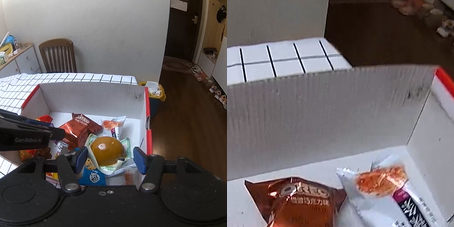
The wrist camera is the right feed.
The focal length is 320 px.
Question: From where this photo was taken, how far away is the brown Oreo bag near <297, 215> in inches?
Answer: 8.1 inches.

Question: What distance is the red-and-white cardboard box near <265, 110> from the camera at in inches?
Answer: 9.4 inches.

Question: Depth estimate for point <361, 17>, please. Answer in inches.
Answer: 84.3 inches.

